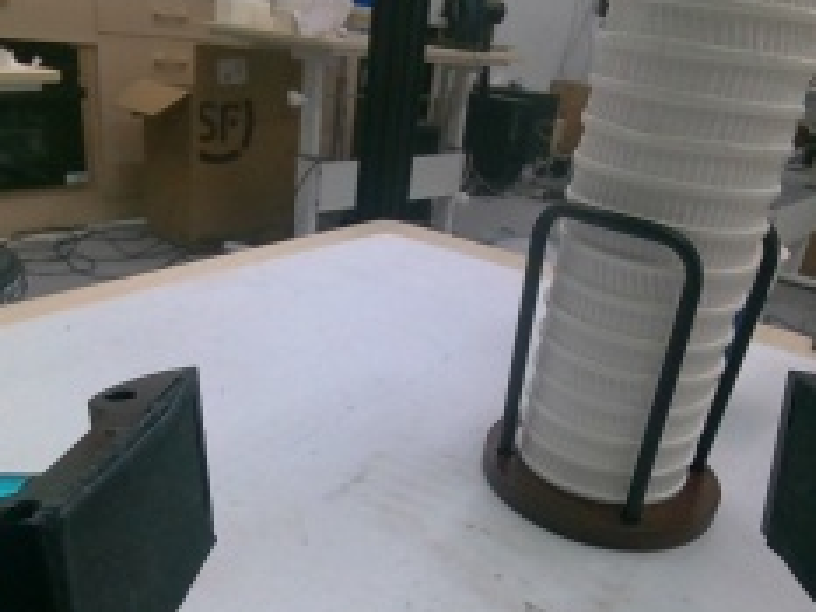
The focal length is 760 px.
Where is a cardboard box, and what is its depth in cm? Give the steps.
Pixel: (222, 124)
Endpoints: (210, 47), (210, 239)
Size in pixels = 239 − 47 = 192 px
True size ≈ 60.3 cm
Distance from the camera = focal length × true size ÷ size in pixels = 760 × 60.3 ÷ 192 = 238.7 cm
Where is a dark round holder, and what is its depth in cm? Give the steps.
Pixel: (635, 526)
Endpoints: (590, 544), (660, 226)
Size in pixels = √((660 − 590)² + (544 − 226)²) = 326 px
True size ≈ 12.7 cm
Distance from the camera = focal length × true size ÷ size in pixels = 760 × 12.7 ÷ 326 = 29.6 cm
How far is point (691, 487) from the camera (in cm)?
33.6
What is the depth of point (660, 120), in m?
0.258
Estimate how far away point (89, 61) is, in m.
2.514
